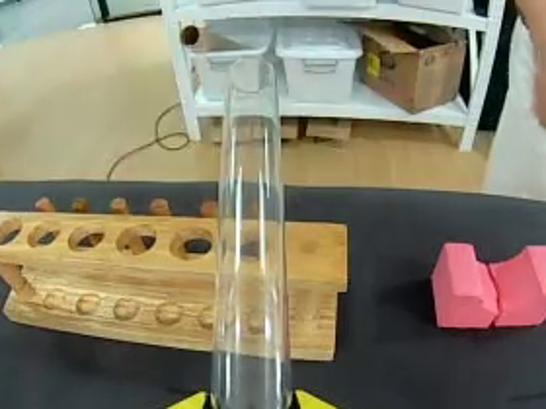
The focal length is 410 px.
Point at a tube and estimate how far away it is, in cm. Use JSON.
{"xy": [252, 388], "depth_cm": 10.2}
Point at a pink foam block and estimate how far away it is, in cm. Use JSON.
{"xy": [465, 291], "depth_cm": 22.5}
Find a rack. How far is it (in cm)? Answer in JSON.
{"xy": [281, 2], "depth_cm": 118.0}
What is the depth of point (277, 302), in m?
0.11
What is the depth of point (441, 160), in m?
1.50
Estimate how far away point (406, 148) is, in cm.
155.5
